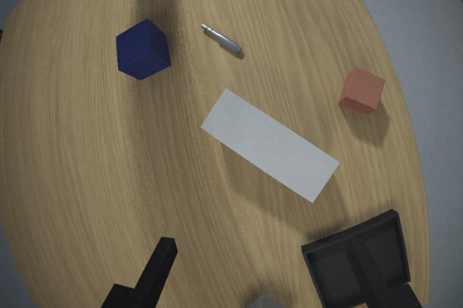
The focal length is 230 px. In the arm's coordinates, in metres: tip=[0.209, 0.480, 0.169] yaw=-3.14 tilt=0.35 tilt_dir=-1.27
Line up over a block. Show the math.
Block: at (269, 145)
Spot straight below the gripper: (273, 202)
Offset right in the image ≈ 0.000 m
Offset up in the image ≈ 0.060 m
Image right, in the arm's axes = (cos(yaw), sin(yaw)) = (cos(-3.14), sin(-3.14)) = (-1.000, -0.002)
Image up, in the arm's axes = (-sin(yaw), cos(yaw)) = (0.002, -1.000)
Move = offset right × image right + offset up × image up = 0.000 × (-1.000, -0.002) + 0.060 × (0.002, -1.000) = (0.000, -0.060) m
New position = tip + move = (0.209, 0.480) + (0.000, -0.060) = (0.209, 0.420) m
Distance to move = √(0.000² + (-0.060)²) = 0.060 m
Lined up already (within 0.02 m)? 0.060 ≥ 0.02, so no
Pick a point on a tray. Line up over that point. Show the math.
Tray: at (338, 267)
Spot straight below the gripper: (273, 202)
Offset right in the image ≈ 0.076 m
Offset up in the image ≈ -0.080 m
Image right, in the arm's axes = (cos(yaw), sin(yaw)) = (cos(-3.14), sin(-3.14)) = (-1.000, -0.002)
Image up, in the arm's axes = (-sin(yaw), cos(yaw)) = (0.002, -1.000)
Move = offset right × image right + offset up × image up = 0.076 × (-1.000, -0.002) + (-0.080) × (0.002, -1.000) = (-0.076, 0.080) m
New position = tip + move = (0.209, 0.480) + (-0.076, 0.080) = (0.133, 0.560) m
Distance to move = √((-0.076)² + 0.080²) = 0.110 m
Lined up already (within 0.02 m)? 0.110 ≥ 0.02, so no
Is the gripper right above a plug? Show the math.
Plug: at (223, 39)
Spot straight below the gripper: (273, 202)
Offset right in the image ≈ -0.056 m
Offset up in the image ≈ 0.180 m
Image right, in the arm's axes = (cos(yaw), sin(yaw)) = (cos(-3.14), sin(-3.14)) = (-1.000, -0.002)
Image up, in the arm's axes = (-sin(yaw), cos(yaw)) = (0.002, -1.000)
Move = offset right × image right + offset up × image up = -0.056 × (-1.000, -0.002) + 0.180 × (0.002, -1.000) = (0.056, -0.180) m
New position = tip + move = (0.209, 0.480) + (0.056, -0.180) = (0.265, 0.300) m
Distance to move = √(0.056² + (-0.180)²) = 0.189 m
Lined up (within 0.02 m)? 0.189 ≥ 0.02, so no
